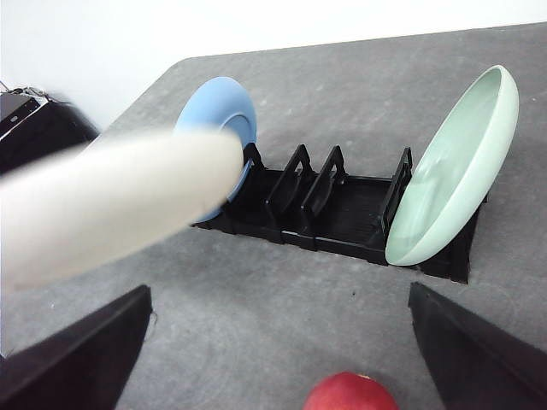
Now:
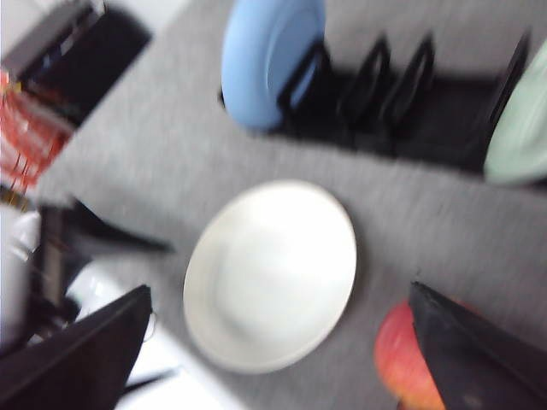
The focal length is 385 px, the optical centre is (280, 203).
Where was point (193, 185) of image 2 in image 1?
[129, 274]
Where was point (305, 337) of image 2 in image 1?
out of view
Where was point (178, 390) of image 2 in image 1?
out of view
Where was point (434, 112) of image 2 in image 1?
[347, 207]
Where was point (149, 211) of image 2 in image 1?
[81, 302]
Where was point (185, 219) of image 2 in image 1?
hidden
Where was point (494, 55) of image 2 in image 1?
[391, 163]
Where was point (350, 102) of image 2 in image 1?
[277, 199]
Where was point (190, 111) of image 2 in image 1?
hidden
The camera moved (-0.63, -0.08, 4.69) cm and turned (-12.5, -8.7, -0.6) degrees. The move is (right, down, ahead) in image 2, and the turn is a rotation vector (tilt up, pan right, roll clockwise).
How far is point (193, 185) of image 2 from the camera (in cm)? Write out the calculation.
Same point in image 1: (129, 274)
Lens distortion: small
Corrected for the turn = (129, 274) rotated by (12.5, 8.7, 0.6) degrees = (195, 187)
Disparity in x = 195 - 193 = 2 px, too small to triangulate
Depth by eye: about 55.5 cm
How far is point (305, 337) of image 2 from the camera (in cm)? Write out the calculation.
Same point in image 1: out of view, so can't triangulate
Depth by eye: about 35.5 cm
